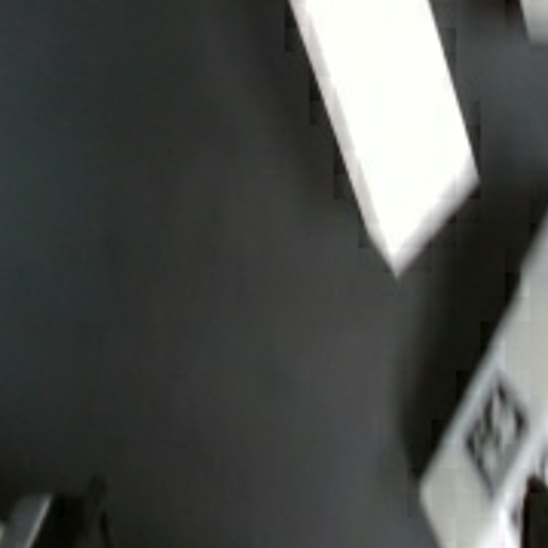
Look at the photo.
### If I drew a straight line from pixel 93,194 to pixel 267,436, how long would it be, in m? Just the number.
0.08

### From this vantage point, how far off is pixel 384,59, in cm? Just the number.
14

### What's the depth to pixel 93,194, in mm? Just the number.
165

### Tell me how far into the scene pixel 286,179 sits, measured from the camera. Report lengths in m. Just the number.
0.17

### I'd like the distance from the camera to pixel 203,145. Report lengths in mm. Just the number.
167

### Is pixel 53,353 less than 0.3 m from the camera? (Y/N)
Y

